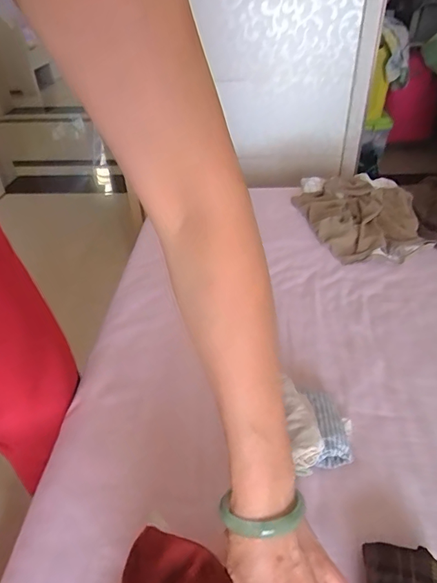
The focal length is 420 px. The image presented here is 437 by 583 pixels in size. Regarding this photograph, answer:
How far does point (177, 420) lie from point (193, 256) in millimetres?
329

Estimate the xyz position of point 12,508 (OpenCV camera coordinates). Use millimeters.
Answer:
(-462, 490, 930)

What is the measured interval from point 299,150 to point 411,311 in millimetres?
926

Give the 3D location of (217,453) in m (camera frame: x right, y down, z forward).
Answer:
(-0.002, 0.197, 0.506)

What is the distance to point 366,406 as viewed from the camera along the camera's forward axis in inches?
21.91

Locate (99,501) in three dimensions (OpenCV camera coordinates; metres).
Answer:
(-0.134, 0.238, 0.469)

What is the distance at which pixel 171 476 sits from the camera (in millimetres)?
489

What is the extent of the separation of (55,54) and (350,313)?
595 millimetres

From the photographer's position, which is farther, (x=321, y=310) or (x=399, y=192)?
(x=399, y=192)

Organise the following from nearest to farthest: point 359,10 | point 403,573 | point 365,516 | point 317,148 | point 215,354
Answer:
point 215,354 → point 403,573 → point 365,516 → point 359,10 → point 317,148

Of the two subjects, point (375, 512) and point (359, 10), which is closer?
point (375, 512)

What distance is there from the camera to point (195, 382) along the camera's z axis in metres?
0.591

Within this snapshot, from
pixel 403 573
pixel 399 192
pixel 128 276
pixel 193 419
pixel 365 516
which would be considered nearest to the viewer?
pixel 403 573

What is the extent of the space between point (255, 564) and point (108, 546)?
207mm

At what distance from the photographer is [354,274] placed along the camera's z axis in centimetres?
80.2

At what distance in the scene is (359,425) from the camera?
532mm

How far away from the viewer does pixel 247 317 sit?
0.954 ft

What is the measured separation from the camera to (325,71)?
4.292 feet

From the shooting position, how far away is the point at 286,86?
137.5 centimetres

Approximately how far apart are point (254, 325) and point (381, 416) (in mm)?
338

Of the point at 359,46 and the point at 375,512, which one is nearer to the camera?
the point at 375,512

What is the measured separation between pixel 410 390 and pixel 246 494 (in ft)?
1.203

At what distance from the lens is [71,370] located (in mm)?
616
